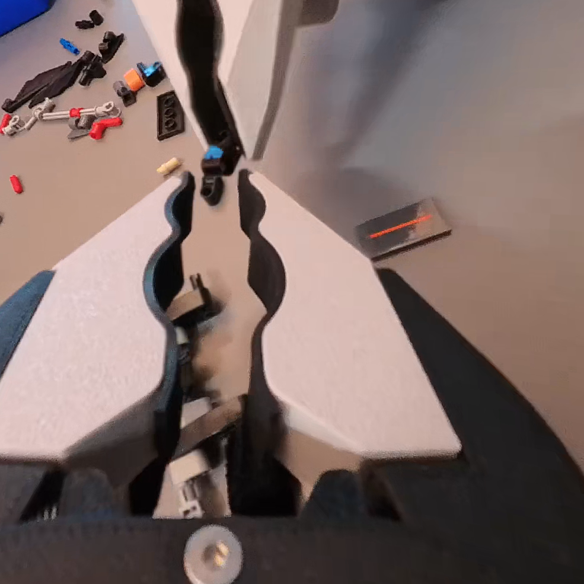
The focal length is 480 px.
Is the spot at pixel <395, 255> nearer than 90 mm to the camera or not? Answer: No
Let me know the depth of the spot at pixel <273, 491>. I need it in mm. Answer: 177
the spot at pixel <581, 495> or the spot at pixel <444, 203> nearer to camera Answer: spot at pixel <581, 495>
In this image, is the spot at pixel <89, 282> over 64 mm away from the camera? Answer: Yes
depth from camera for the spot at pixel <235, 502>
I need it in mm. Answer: 178
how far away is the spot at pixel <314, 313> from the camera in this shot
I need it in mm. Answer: 87
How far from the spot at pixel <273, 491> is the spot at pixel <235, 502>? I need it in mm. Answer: 14
